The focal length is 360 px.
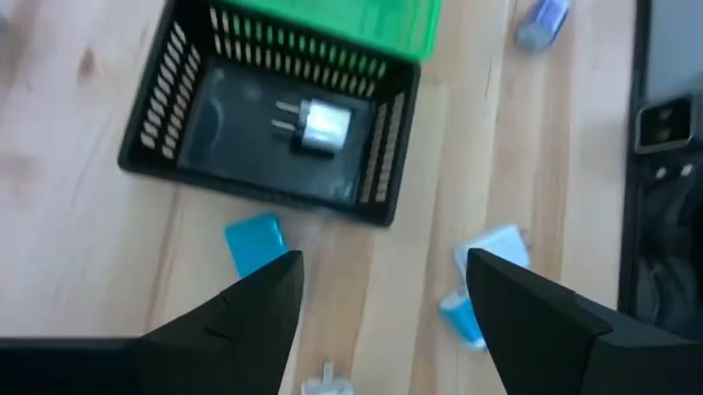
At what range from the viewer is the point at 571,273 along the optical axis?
0.30m

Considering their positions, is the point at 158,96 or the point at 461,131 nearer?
the point at 158,96

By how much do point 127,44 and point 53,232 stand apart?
0.13 metres

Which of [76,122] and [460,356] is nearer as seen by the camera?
[76,122]

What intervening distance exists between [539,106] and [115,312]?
14.25 inches

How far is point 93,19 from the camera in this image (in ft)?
0.77

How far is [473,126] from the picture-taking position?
29.5 cm

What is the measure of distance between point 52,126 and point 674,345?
0.988 ft

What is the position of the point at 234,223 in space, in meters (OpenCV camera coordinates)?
(-0.083, 0.015, 0.245)

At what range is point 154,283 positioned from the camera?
0.23 m

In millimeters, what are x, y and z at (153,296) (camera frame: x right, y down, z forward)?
(-131, 62, 229)

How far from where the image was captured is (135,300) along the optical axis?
22.6 cm

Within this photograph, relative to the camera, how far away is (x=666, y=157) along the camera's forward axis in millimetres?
300

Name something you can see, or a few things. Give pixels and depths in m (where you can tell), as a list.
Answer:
- green tray [363,25]
- teal block [253,240]: 0.231 m
- white plug [311,122]: 0.233 m

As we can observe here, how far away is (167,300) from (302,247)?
0.308 ft

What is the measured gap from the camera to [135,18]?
0.792 ft

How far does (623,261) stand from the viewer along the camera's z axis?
0.32 metres
